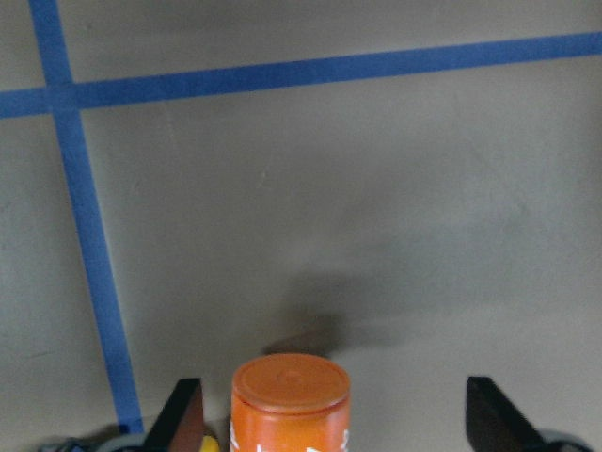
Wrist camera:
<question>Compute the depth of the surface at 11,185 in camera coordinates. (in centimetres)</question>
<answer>17.1</answer>
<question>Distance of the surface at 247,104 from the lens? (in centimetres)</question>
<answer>17.8</answer>
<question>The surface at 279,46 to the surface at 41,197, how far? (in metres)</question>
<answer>0.112</answer>
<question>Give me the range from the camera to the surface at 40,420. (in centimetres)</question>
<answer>18.4</answer>
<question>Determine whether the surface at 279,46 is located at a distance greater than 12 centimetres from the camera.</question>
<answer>Yes.</answer>
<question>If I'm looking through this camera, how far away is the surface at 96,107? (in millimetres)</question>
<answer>171</answer>
